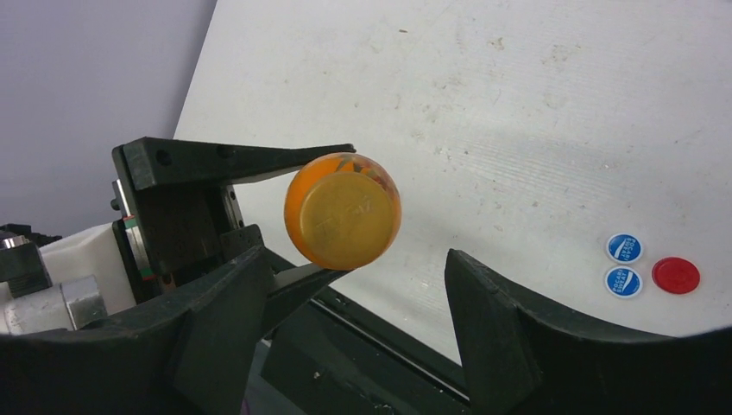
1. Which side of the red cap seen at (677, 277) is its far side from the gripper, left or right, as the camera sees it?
right
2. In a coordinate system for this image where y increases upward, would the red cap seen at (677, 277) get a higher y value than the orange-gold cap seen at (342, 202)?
no
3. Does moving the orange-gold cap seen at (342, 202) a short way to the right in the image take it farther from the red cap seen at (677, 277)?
no
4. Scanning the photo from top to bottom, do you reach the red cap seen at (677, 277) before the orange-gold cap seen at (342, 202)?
no
